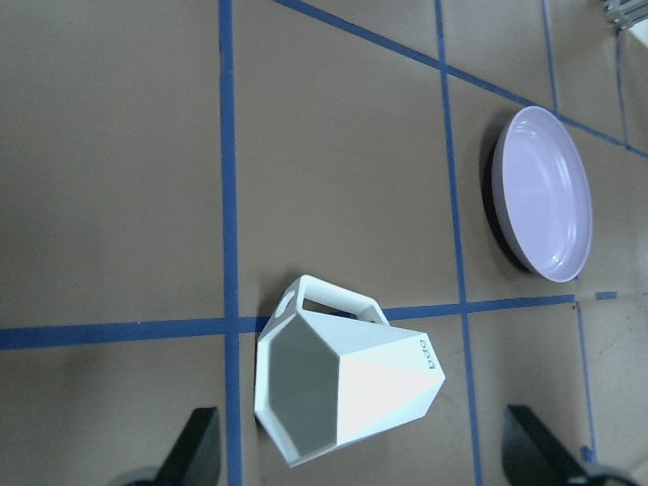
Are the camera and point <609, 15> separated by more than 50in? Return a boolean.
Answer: False
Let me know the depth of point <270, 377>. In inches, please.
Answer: Roughly 11.1in.
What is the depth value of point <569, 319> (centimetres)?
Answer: Around 56.8cm.
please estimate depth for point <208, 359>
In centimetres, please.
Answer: Close to 27.4cm.
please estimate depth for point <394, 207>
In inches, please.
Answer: 15.6in.
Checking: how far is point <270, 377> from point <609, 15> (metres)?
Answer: Approximately 0.840m.
